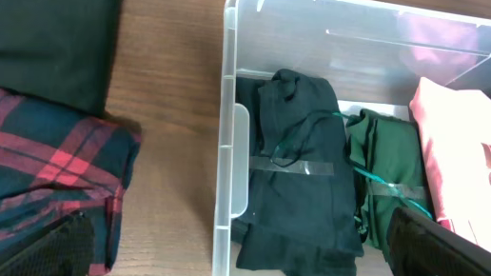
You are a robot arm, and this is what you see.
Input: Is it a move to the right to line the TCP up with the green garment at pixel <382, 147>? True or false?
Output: true
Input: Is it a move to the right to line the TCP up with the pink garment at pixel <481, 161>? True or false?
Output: true
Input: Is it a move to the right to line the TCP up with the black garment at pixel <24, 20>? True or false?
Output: false
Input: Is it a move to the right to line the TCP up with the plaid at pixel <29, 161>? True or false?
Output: false
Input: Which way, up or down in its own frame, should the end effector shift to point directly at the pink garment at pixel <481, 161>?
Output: down
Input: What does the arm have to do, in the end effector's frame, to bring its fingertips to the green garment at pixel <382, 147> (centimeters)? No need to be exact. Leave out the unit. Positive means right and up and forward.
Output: [15, -9, 19]
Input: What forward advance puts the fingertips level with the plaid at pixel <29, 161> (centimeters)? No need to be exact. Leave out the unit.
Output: 14
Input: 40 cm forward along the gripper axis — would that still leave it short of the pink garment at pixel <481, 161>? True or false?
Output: false
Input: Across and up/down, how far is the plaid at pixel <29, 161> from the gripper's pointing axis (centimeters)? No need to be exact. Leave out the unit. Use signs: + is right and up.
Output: [-17, -7]
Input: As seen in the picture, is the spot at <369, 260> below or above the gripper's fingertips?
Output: below
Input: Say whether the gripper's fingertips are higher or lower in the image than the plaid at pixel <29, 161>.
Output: lower
